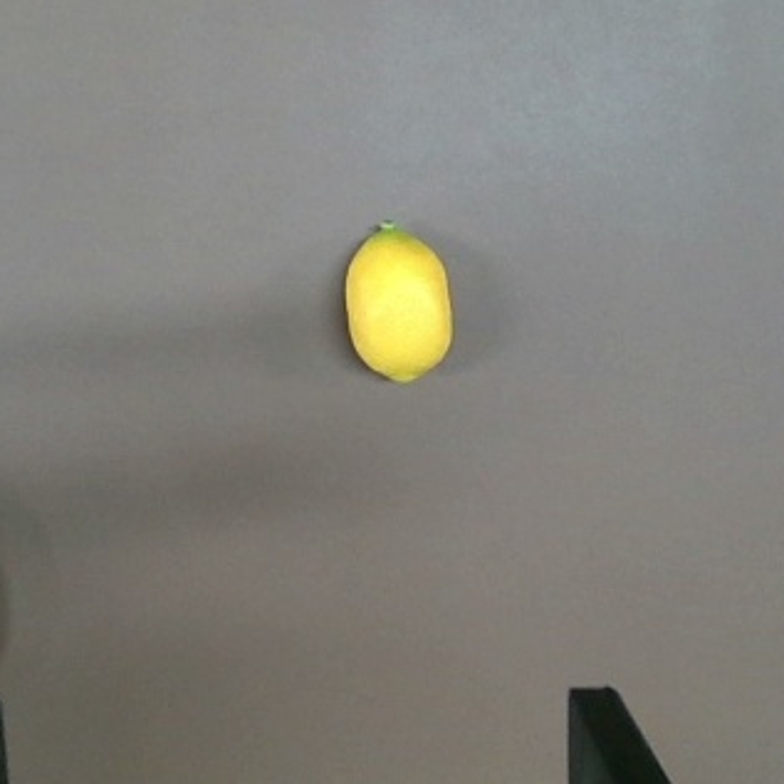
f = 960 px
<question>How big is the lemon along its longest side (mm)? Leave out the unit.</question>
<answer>89</answer>
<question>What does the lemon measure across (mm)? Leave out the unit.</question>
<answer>58</answer>
